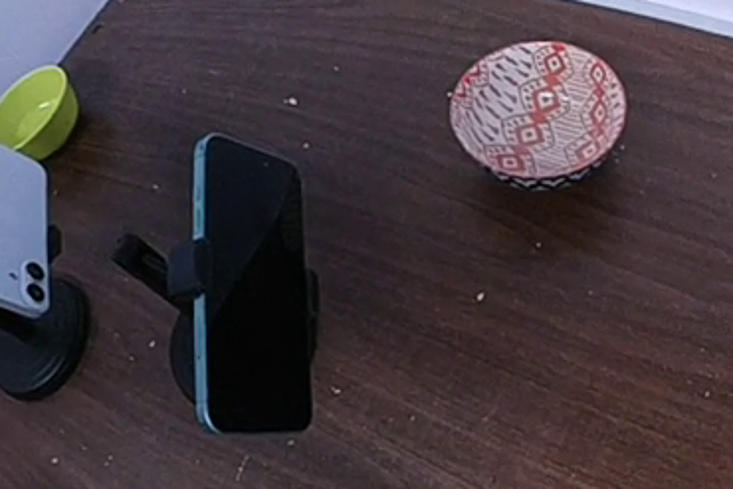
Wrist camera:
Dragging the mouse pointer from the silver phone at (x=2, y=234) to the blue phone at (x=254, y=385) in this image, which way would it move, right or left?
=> right
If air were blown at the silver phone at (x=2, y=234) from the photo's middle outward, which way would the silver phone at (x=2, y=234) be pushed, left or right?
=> left
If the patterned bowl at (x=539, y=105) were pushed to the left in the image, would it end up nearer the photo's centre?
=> yes
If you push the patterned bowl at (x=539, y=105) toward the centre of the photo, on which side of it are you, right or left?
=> right
